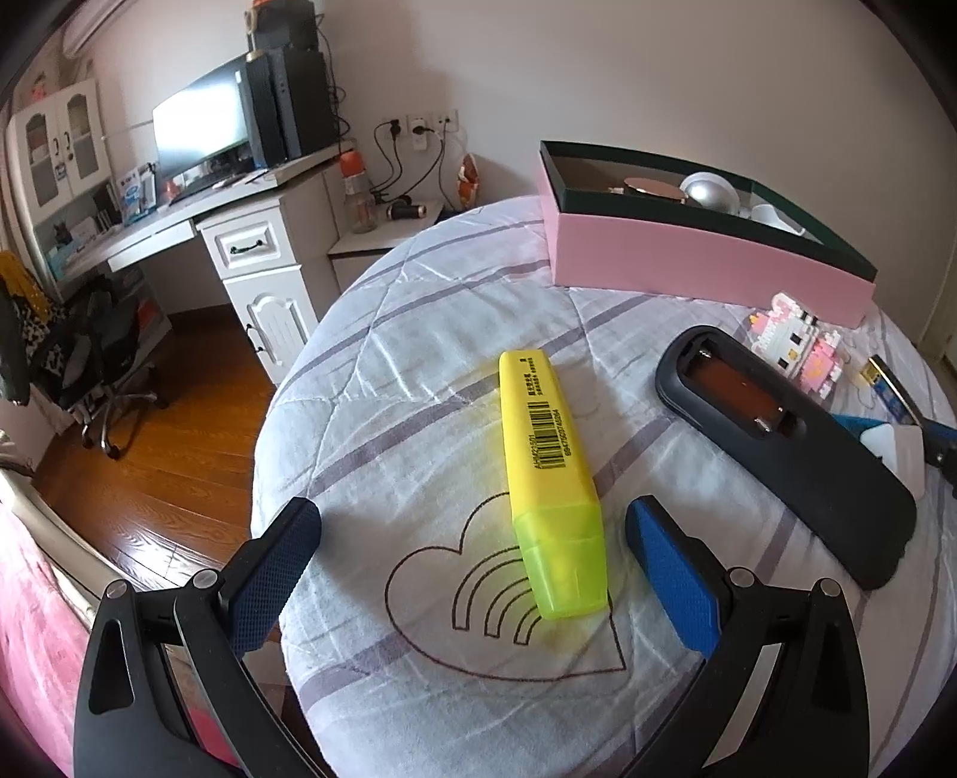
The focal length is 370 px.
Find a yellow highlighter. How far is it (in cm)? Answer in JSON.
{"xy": [556, 508], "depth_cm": 9.5}
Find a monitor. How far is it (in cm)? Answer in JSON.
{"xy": [207, 130], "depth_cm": 80.7}
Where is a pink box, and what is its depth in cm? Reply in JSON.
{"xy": [629, 252], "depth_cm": 18.5}
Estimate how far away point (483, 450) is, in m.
0.12
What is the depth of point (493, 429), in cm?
13.1
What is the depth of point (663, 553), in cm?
8.0
